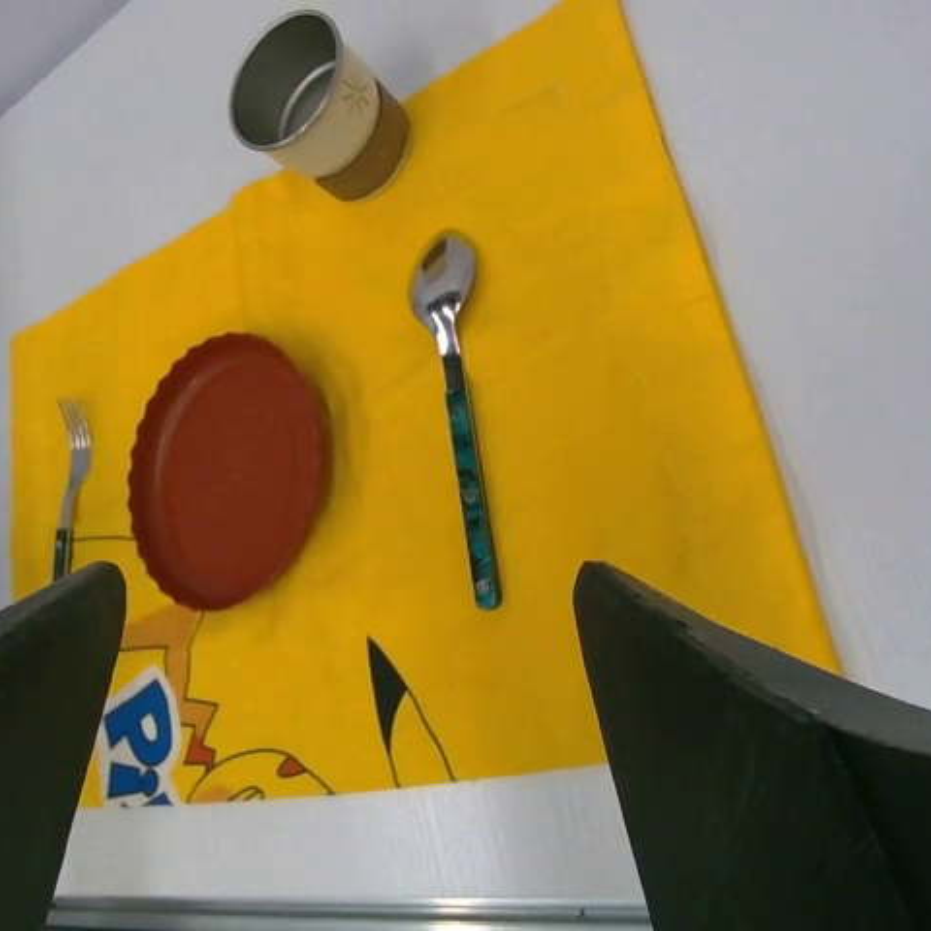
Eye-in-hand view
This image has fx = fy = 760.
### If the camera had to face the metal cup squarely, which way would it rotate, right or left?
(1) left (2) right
(1)

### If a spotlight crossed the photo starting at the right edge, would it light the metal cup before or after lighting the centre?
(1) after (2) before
(1)

